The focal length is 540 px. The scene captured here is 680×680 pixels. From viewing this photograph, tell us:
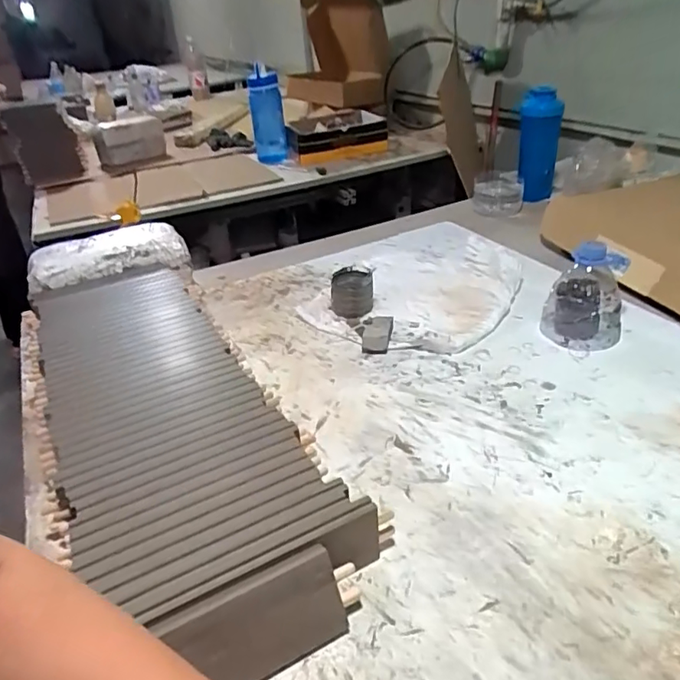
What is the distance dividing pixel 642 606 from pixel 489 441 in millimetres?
209

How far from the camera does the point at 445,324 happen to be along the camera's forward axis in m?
0.816

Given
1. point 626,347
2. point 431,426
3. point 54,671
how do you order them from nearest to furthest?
1. point 54,671
2. point 431,426
3. point 626,347

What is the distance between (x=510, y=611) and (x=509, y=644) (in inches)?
1.00

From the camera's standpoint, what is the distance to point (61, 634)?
28.3 cm

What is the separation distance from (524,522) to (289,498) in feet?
0.722

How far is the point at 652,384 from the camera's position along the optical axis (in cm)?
64.8

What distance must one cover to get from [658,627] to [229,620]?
32.1cm

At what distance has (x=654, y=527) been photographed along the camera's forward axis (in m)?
0.486

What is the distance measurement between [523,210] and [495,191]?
75mm

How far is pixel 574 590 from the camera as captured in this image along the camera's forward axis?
44.3 centimetres

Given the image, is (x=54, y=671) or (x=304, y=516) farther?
(x=304, y=516)

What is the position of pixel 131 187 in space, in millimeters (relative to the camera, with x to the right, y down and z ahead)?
(-703, -515, 1835)

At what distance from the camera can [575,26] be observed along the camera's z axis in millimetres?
1205

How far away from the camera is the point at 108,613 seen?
30.4 centimetres

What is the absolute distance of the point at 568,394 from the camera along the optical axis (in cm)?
64.8

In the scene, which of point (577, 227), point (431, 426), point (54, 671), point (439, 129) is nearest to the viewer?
point (54, 671)

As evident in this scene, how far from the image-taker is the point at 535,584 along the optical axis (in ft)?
1.473

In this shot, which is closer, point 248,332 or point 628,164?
point 248,332

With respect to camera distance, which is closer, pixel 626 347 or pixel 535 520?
pixel 535 520

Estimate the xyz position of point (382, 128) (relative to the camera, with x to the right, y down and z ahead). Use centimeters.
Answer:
(14.8, -74.0, 190.2)

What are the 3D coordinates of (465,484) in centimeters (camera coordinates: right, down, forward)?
(12.6, 14.5, 54.8)

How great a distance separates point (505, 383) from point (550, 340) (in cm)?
11.9
